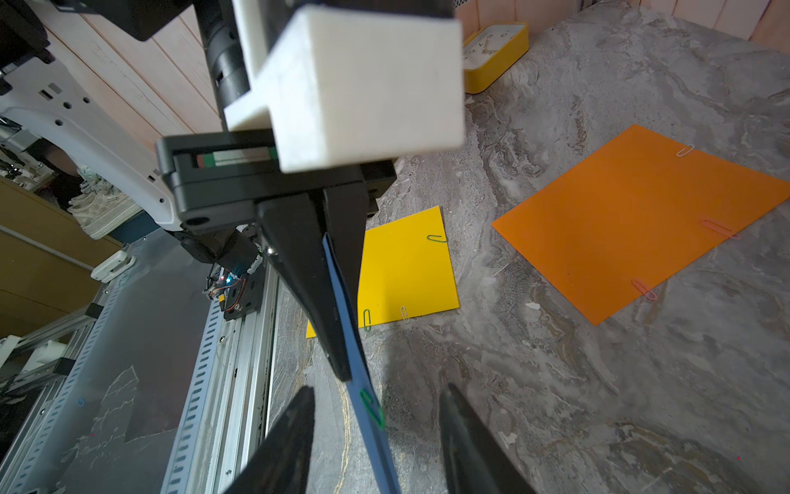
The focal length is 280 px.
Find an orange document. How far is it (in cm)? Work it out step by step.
Location: (651, 201)
Edges: (602, 147), (684, 266)
Apparent size = √((684 − 602)² + (266 − 147)²) = 145 px
Real size ≈ 16.2 cm
Distance from the camera = focal length × real size ÷ apparent size = 280 × 16.2 ÷ 145 = 31.3 cm
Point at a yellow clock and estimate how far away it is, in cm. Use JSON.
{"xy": [498, 45], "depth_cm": 51.0}
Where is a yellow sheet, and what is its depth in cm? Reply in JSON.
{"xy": [407, 278], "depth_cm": 36.9}
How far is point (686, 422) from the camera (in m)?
0.205
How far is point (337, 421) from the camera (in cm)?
30.8
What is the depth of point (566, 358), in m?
0.254
